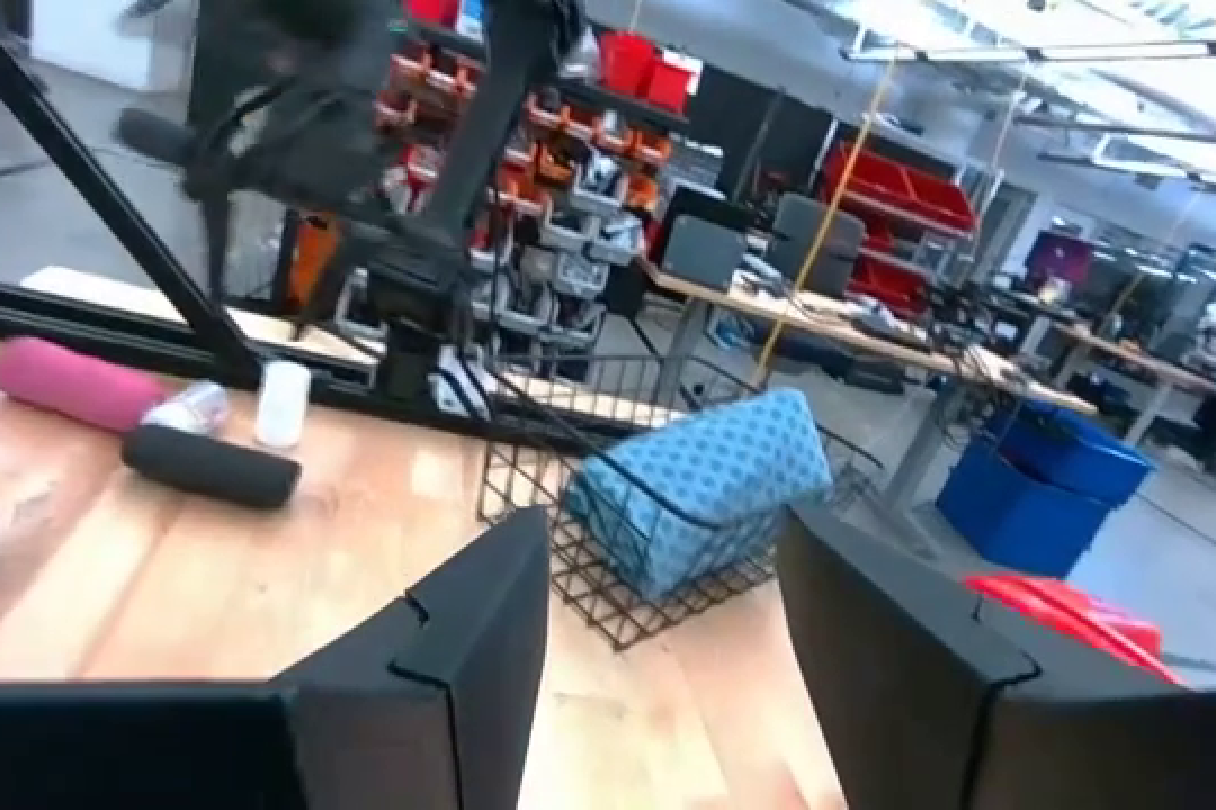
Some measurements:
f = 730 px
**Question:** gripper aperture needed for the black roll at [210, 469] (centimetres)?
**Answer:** Probably around 3.7 cm.

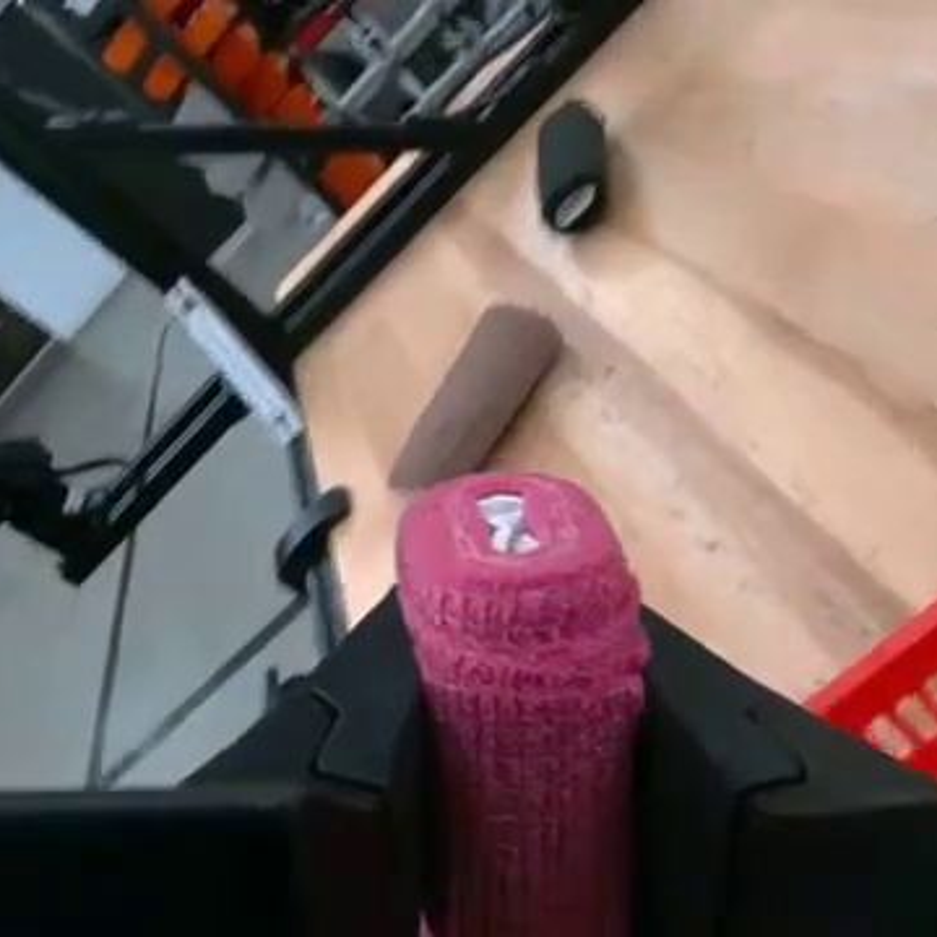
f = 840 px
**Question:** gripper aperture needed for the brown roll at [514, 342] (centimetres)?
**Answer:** Probably around 3.8 cm.

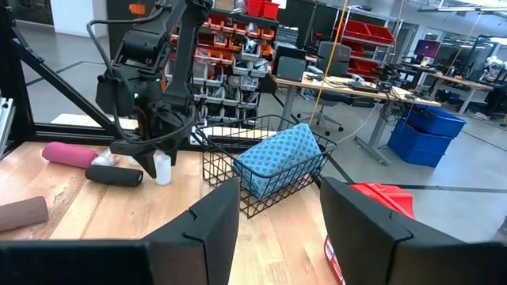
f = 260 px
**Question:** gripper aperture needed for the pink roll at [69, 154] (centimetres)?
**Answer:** Probably around 4.3 cm.

